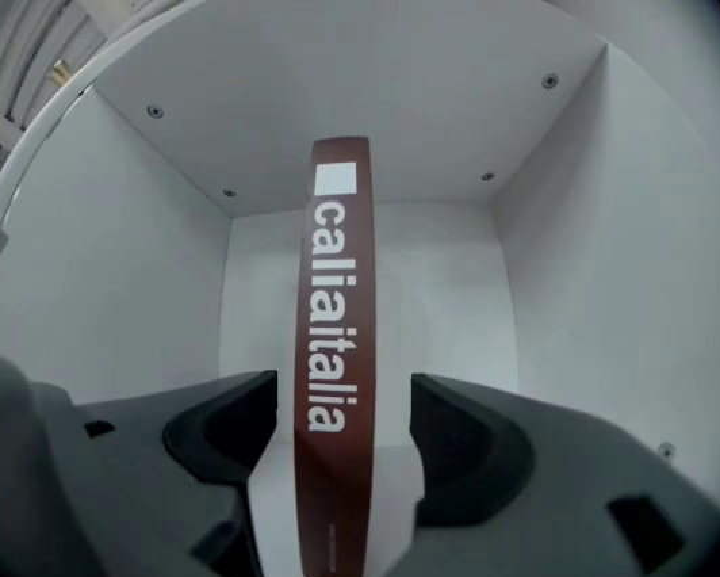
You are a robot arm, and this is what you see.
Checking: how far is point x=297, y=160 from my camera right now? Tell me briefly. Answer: Depth: 17.1 centimetres.
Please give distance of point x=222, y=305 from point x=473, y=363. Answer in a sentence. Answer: The distance is about 31.1 centimetres.
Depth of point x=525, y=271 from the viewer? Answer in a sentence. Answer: It's 20.1 centimetres away.
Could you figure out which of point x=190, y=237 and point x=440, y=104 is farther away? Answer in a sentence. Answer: Point x=190, y=237 lies farther out.
